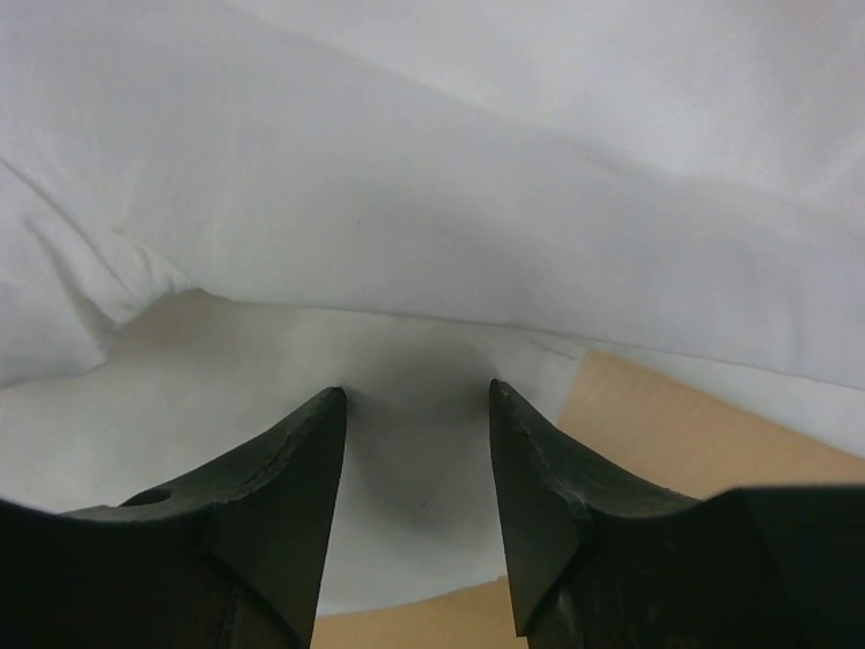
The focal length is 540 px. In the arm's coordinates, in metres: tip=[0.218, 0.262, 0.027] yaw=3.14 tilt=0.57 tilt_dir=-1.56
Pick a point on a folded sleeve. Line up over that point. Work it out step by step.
Folded sleeve: pixel (406, 460)
Where the gripper would land: (416, 397)
Gap right in the image ≈ -0.004 m
Gap up in the image ≈ -0.021 m
Image right, in the arm's axes = (cos(yaw), sin(yaw)) = (cos(3.14), sin(3.14)) = (-1.000, 0.002)
Image up, in the arm's axes = (-sin(yaw), cos(yaw)) = (-0.002, -1.000)
Move = gap right * image right + gap up * image up = -0.004 * (-1.000, 0.002) + (-0.021) * (-0.002, -1.000) = (0.004, 0.021) m
New position = tip + move = (0.218, 0.262) + (0.004, 0.021) = (0.222, 0.283) m
Length of the move = sqrt(0.004^2 + 0.021^2) = 0.021 m
Lined up to begin with (within 0.02 m)? 0.021 >= 0.02, so no
